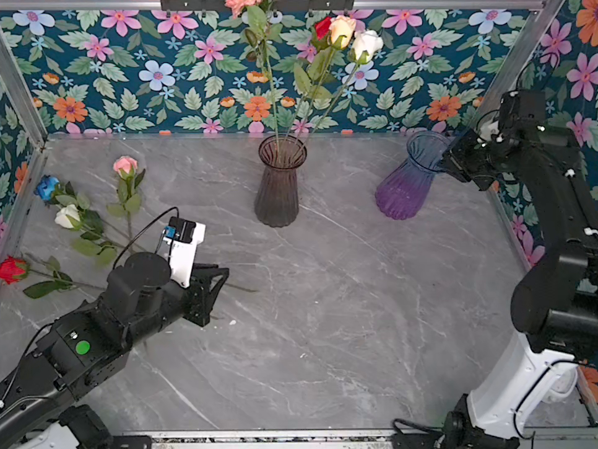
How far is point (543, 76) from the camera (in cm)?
99.5
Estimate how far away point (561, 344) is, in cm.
54.3
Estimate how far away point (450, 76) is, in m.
1.12
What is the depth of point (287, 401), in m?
0.81
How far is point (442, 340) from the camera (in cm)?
88.5
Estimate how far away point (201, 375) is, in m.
0.84
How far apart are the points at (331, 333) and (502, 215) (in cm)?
56.6
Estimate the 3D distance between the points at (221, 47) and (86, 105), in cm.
39.5
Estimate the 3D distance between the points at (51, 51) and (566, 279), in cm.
104.5
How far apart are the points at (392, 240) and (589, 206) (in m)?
0.50
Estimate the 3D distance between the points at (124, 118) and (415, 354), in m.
0.88
